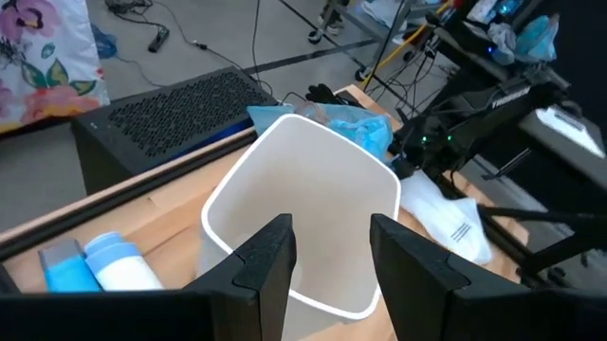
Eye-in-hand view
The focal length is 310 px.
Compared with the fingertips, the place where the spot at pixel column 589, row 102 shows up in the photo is higher.
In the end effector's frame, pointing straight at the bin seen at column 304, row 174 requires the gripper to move down.
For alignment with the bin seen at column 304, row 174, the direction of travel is left.
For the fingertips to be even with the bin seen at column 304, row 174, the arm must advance 0.319 m.
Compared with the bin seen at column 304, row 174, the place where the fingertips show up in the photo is lower.
